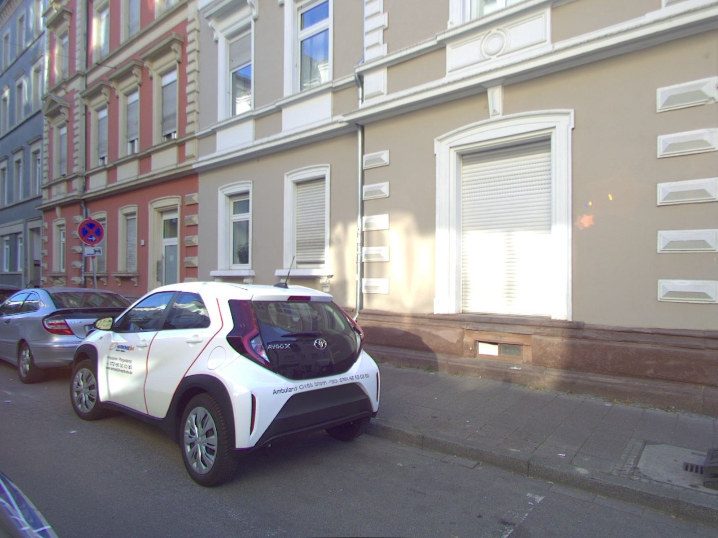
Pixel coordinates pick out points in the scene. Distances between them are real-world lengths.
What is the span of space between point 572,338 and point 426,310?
2.17 meters

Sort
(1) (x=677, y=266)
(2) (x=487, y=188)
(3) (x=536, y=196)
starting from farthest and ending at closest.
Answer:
(2) (x=487, y=188)
(3) (x=536, y=196)
(1) (x=677, y=266)

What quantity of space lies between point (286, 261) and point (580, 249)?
5.70m

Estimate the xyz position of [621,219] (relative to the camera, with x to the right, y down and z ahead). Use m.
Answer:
(3.15, -0.58, 5.36)

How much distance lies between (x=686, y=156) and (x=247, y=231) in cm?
915

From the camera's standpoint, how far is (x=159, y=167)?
1275cm

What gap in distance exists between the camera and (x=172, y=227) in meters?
13.5

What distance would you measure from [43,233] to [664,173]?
70.0 ft

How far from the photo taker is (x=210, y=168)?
1114cm

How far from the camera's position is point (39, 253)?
20.3 metres

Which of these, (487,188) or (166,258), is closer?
(487,188)

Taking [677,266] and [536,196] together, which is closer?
[677,266]

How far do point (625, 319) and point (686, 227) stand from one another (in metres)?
1.18

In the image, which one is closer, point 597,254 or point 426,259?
point 597,254

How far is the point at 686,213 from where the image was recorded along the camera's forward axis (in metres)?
4.96

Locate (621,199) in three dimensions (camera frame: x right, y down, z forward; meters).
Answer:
(3.15, -0.81, 5.37)

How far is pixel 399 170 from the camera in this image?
739cm

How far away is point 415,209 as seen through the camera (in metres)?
7.18

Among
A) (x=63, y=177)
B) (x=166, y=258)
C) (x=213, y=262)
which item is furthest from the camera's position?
(x=63, y=177)

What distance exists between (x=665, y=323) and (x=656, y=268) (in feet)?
2.02

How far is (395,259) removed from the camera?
744 cm

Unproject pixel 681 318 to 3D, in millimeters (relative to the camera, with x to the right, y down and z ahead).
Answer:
(3588, 530, 4965)

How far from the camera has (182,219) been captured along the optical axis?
12.0 meters
